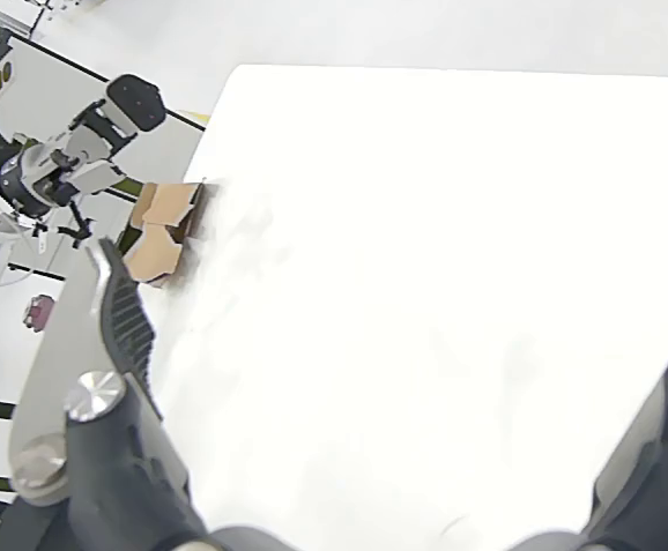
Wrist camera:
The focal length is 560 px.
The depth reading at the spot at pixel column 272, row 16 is 2.468 meters.
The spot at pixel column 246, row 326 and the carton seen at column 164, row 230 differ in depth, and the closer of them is the spot at pixel column 246, row 326.
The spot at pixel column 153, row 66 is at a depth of 3.711 meters.
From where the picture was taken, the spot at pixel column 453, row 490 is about 0.346 meters away.
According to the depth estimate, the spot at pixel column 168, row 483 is 0.081 meters from the camera.
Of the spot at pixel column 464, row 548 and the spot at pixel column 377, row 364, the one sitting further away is the spot at pixel column 377, row 364.
